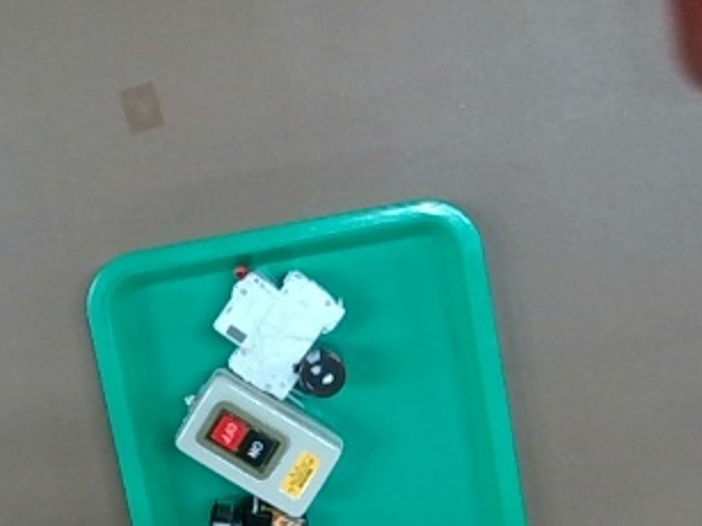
Estimate depth: the spot at (154, 216). Give it in centimeters. Answer: ~60.0 cm
Estimate depth: the spot at (531, 172). Give it in centimeters. Answer: ~61.9 cm
Estimate depth: the spot at (101, 485). Give it in centimeters. Answer: ~60.5 cm
Estimate depth: the spot at (538, 282). Give it in centimeters. Answer: ~62.2 cm
